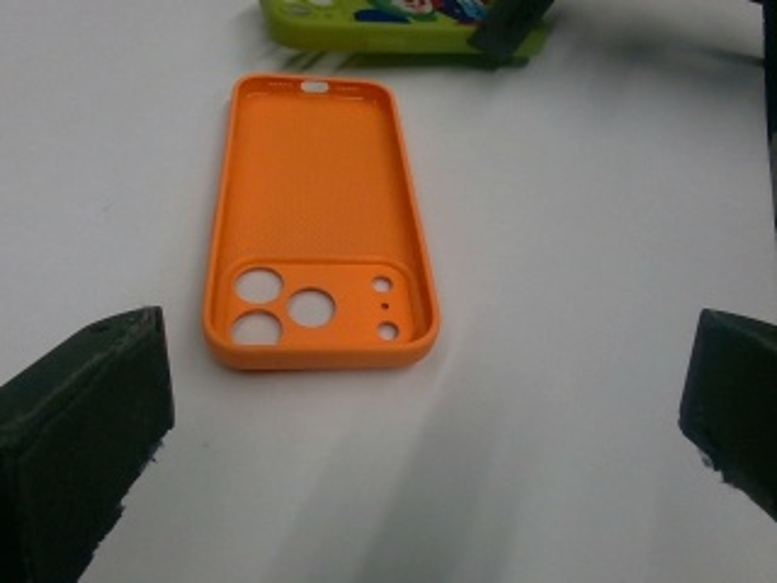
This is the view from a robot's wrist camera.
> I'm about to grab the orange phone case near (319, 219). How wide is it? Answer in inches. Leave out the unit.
3
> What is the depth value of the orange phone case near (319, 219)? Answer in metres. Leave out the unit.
0.21
